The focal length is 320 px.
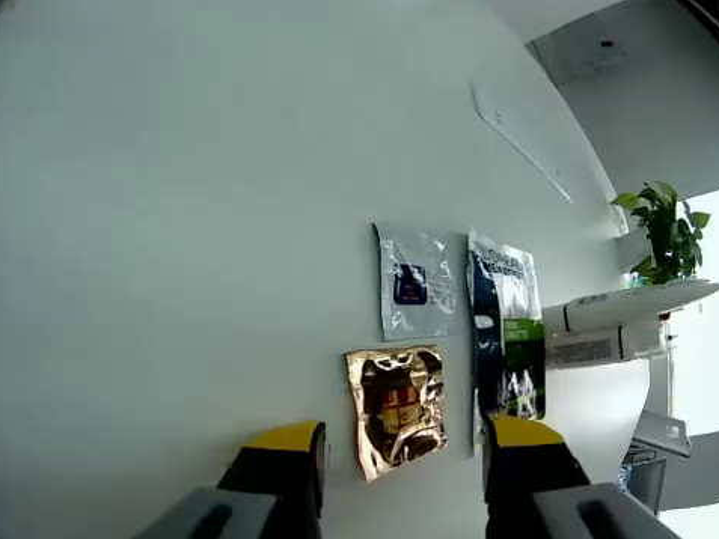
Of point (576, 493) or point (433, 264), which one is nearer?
point (576, 493)

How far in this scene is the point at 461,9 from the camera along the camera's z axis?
39.6 cm

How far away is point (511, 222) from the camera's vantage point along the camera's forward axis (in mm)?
272

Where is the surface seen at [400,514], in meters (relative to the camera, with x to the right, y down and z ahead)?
(0.017, 0.132, 0.134)

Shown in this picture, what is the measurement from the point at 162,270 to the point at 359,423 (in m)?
0.11

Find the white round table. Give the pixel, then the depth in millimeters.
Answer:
(145, 214), 103 millimeters

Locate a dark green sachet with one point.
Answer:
(507, 334)

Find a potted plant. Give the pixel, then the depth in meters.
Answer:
[656,208], 0.652 meters

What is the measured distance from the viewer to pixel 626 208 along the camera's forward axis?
30.77 inches

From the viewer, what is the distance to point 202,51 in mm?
126

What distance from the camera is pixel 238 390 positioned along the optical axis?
111 mm

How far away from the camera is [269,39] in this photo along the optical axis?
5.98 inches

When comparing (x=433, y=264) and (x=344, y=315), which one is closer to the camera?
(x=344, y=315)

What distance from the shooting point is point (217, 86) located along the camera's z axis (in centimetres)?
13.0

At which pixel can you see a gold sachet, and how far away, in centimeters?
(398, 408), 14.7 centimeters

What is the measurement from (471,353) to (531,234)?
0.18 m

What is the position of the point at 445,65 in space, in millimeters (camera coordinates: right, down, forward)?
(82, -216, 276)

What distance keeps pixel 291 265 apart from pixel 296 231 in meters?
0.02

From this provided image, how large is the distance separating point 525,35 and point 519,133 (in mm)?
2586

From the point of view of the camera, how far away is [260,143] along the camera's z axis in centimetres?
13.9

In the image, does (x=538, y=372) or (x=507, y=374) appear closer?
(x=507, y=374)

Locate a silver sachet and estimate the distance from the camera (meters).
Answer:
(415, 280), 0.178 meters
